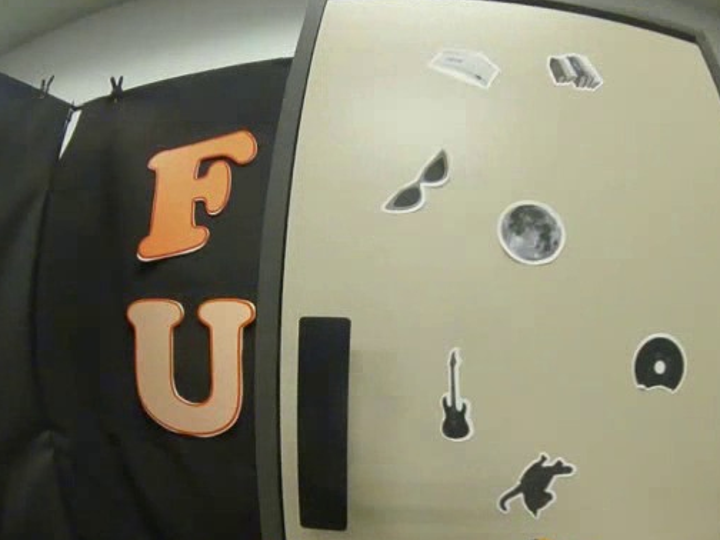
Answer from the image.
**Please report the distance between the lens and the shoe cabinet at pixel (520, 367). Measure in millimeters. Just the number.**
266

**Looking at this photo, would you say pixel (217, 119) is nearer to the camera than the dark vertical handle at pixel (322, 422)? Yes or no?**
no

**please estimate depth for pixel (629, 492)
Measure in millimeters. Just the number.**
237

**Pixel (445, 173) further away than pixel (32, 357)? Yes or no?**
no

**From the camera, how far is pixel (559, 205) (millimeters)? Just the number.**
284

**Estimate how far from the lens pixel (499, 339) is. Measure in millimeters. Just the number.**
271

